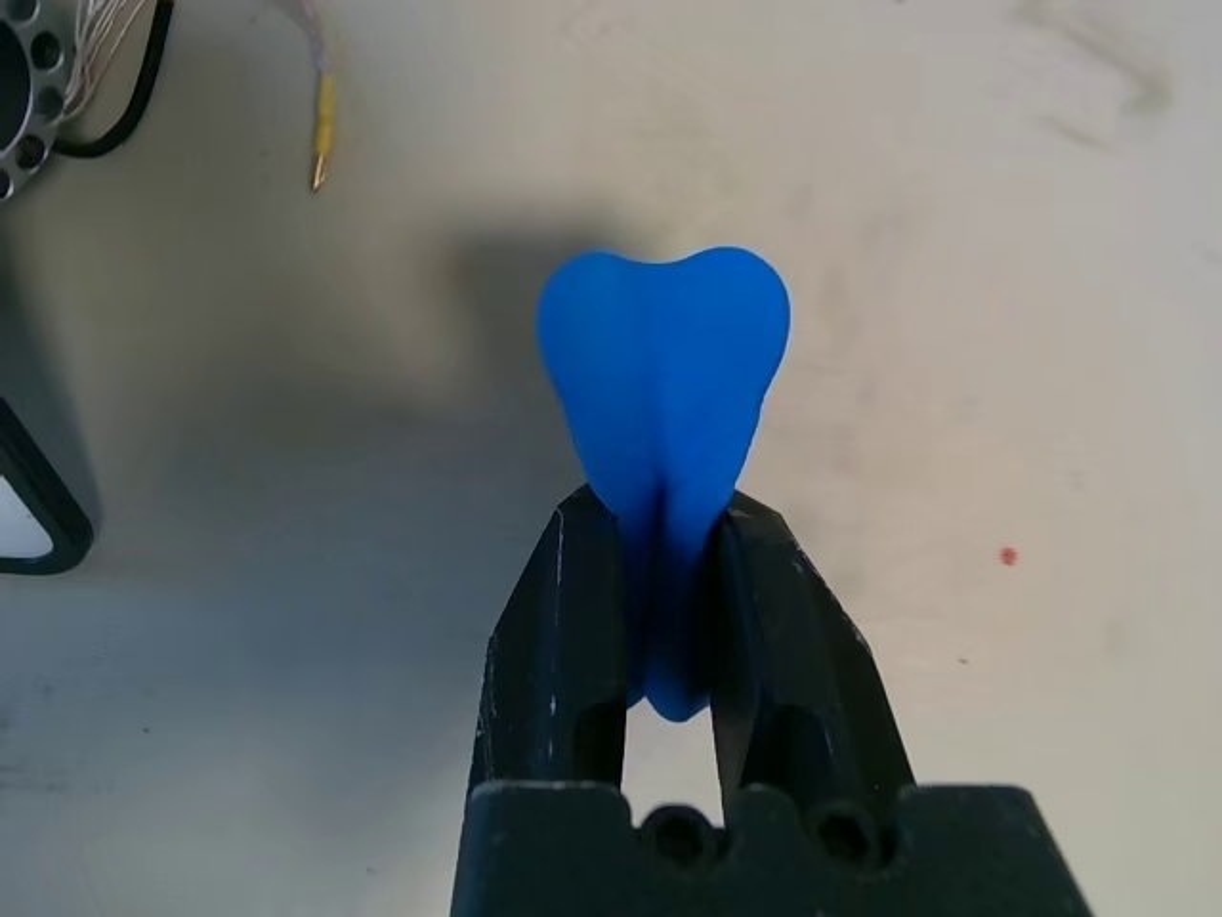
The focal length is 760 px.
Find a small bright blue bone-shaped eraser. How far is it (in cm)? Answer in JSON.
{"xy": [667, 373], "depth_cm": 10.3}
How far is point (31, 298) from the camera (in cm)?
15.3
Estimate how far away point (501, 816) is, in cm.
6.2
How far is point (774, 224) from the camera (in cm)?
14.5
